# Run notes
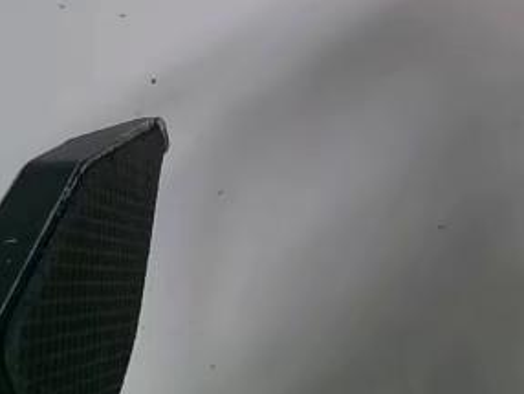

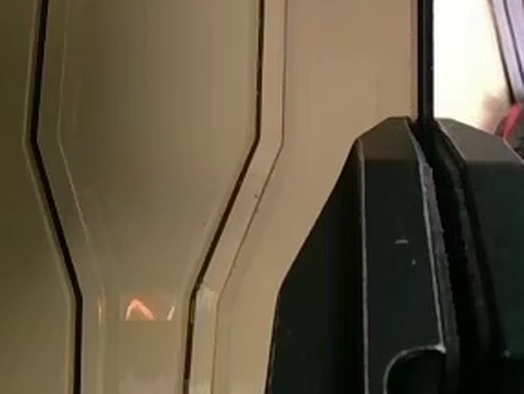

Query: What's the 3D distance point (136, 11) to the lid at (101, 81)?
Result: 0.6 in
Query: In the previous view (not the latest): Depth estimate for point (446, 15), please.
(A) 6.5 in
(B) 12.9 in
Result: A
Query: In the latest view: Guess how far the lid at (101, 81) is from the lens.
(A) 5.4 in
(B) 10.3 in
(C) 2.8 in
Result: A
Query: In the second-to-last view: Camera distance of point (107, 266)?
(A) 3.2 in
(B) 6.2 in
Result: A
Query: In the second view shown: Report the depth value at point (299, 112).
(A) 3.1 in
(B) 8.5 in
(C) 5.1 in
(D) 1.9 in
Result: C
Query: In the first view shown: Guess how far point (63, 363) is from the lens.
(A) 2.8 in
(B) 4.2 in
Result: A
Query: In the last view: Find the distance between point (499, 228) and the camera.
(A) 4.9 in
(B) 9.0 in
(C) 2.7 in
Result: C
